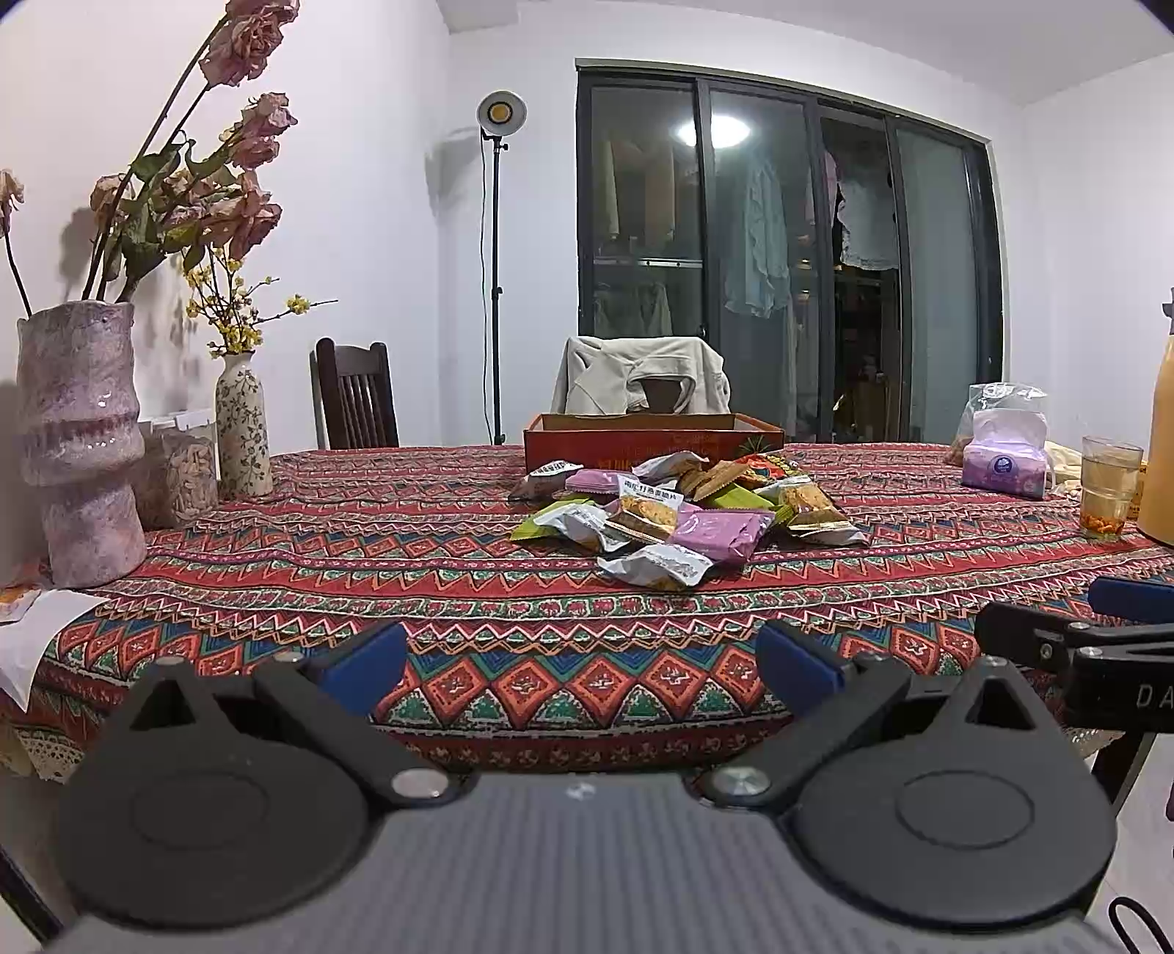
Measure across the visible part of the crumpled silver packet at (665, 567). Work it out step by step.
True size ≈ 6.4 cm
Opposite edges: (612, 559), (705, 574)
Size in pixels = √((705 - 612)² + (574 - 559)²) = 94 px
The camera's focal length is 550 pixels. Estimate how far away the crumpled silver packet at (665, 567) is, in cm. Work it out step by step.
Distance = focal length · true size / size in pixels = 550 · 6.4 / 94 = 37.4 cm
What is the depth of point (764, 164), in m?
2.12
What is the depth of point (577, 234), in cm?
208.4
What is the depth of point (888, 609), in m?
0.30
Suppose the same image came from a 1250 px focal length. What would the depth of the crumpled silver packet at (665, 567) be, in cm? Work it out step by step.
Distance = focal length · true size / size in pixels = 1250 · 6.4 / 94 = 85.1 cm
